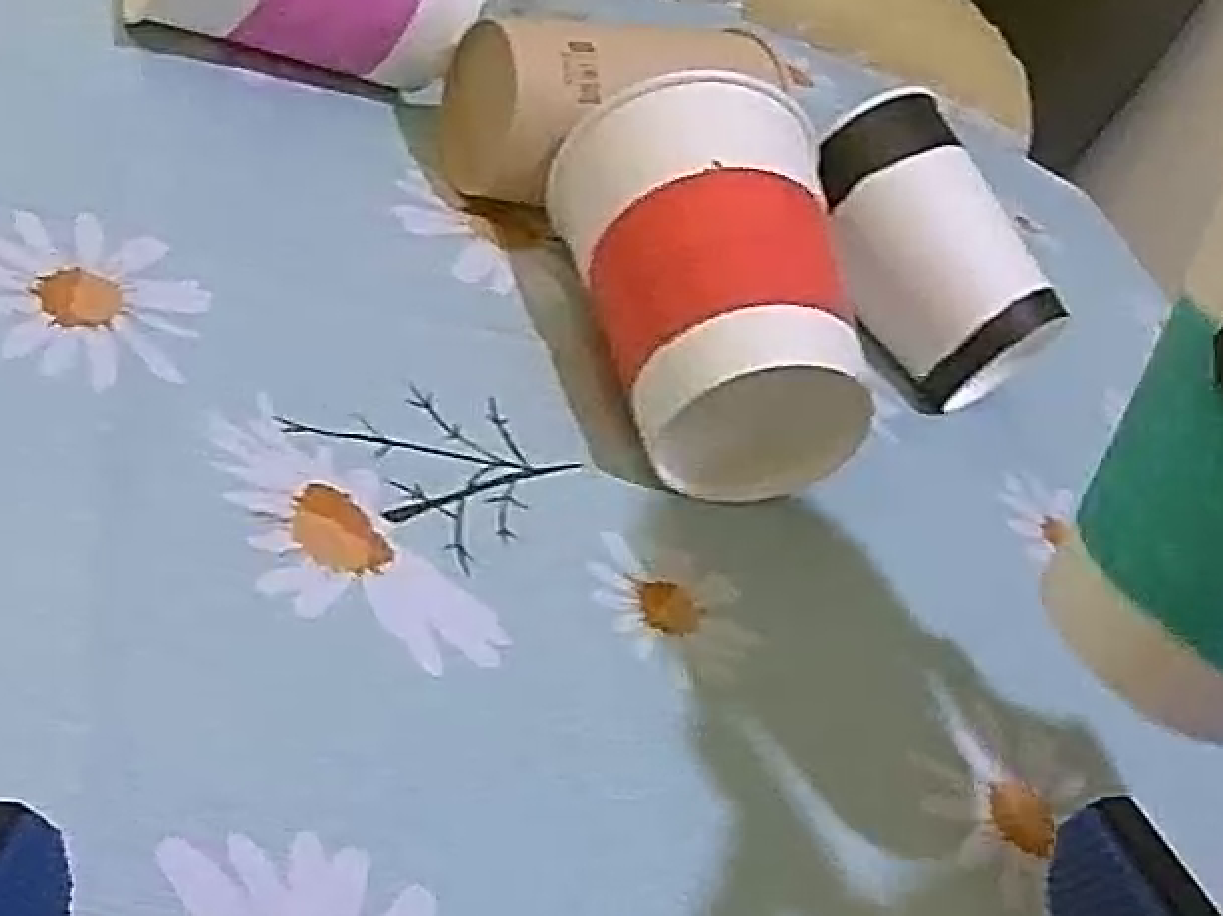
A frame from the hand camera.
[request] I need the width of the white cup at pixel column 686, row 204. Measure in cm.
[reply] 5.9 centimetres
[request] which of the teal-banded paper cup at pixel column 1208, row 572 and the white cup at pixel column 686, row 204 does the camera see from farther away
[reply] the white cup
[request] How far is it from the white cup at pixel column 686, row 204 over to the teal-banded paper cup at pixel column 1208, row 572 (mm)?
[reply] 152 millimetres
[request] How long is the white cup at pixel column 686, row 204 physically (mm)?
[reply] 110 millimetres
